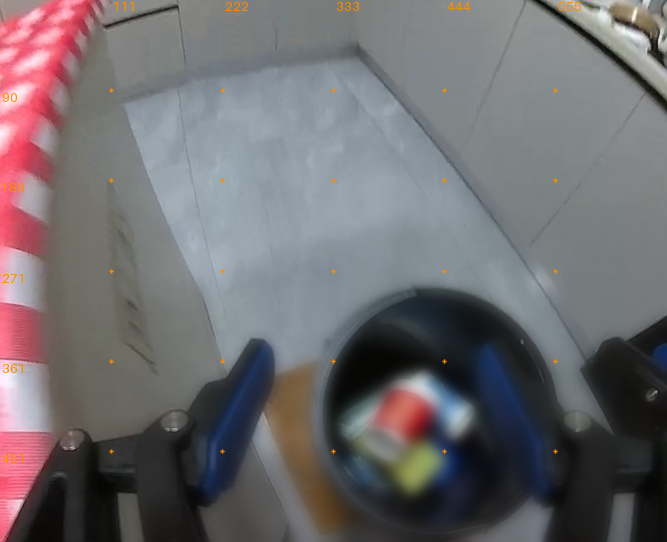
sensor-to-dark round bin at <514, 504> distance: 267 millimetres
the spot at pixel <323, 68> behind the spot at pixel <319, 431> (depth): 1406 millimetres
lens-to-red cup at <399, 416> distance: 417 millimetres
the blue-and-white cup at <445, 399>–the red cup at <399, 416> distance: 72 millimetres
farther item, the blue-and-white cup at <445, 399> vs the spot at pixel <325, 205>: the spot at pixel <325, 205>
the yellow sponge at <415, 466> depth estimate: 420 millimetres
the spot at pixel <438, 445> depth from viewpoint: 449 millimetres
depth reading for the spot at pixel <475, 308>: 365 millimetres
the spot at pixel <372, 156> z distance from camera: 1415 millimetres
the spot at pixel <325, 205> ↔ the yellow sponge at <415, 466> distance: 984 millimetres
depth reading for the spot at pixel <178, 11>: 1215 millimetres
